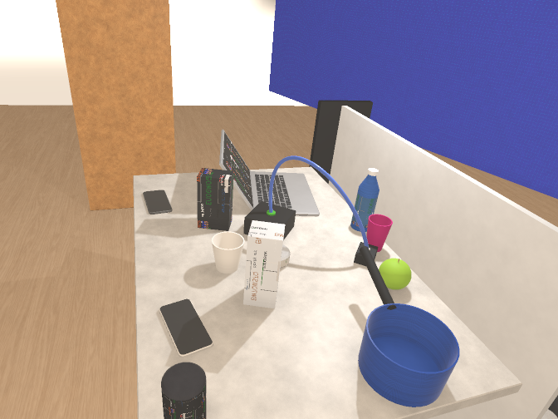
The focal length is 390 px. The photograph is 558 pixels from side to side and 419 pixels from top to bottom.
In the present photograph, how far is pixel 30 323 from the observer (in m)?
1.74

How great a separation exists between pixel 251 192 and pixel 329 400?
2.561 ft

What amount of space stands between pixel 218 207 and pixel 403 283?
0.54 metres

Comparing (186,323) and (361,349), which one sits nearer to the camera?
(361,349)

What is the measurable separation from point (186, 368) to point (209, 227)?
0.60 metres

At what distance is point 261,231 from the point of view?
32.41 inches

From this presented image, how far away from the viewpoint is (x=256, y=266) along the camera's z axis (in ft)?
2.75

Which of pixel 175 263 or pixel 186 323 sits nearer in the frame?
pixel 186 323

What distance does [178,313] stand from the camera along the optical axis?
83.8cm

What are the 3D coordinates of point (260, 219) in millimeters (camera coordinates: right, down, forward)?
(-55, 29, 1122)

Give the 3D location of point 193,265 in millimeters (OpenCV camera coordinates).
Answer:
(-223, 147, 1001)

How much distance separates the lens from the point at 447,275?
1.10 meters

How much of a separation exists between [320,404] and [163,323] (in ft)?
1.19

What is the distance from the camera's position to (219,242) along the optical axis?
3.290 ft

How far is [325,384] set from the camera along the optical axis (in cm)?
73.0

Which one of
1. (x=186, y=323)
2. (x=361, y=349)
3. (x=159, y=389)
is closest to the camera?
(x=159, y=389)

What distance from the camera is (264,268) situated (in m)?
0.84
